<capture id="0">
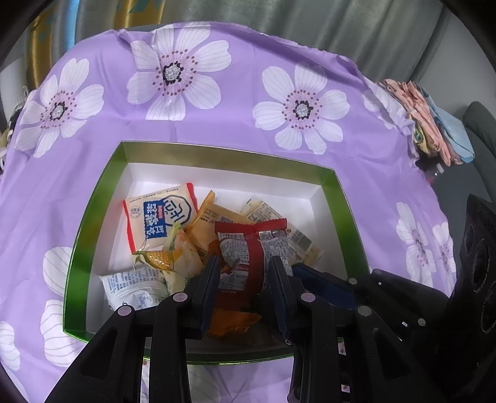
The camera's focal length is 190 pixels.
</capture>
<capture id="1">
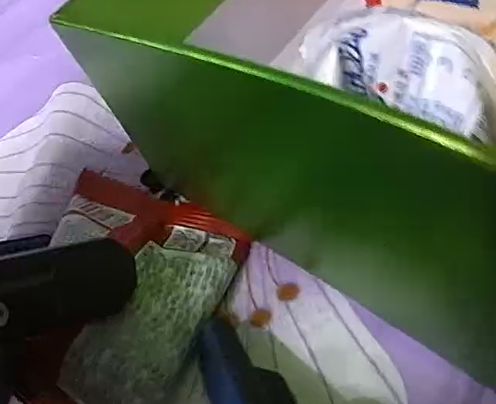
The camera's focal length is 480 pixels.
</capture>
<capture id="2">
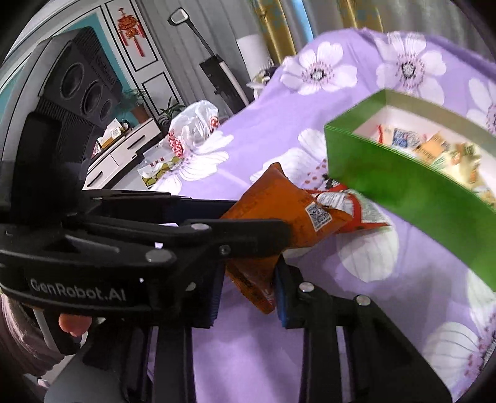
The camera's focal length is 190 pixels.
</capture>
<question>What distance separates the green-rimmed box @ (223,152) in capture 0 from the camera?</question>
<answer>About 20.5 centimetres</answer>
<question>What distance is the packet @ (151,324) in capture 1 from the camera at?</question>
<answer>About 12.0 centimetres</answer>
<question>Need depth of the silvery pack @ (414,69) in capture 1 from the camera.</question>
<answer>About 10.0 centimetres</answer>
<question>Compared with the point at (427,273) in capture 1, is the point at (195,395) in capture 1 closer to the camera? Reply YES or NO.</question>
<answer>NO</answer>
